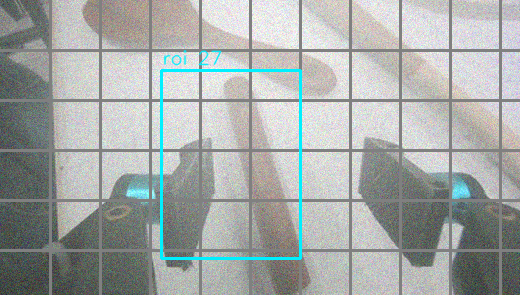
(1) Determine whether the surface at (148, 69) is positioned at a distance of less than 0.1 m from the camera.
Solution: No
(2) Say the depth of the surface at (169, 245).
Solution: 0.071 m
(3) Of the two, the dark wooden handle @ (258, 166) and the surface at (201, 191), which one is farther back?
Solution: The dark wooden handle @ (258, 166)
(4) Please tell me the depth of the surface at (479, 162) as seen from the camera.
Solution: 0.146 m
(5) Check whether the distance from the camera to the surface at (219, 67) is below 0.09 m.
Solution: No
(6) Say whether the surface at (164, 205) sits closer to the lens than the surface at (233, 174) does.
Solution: Yes
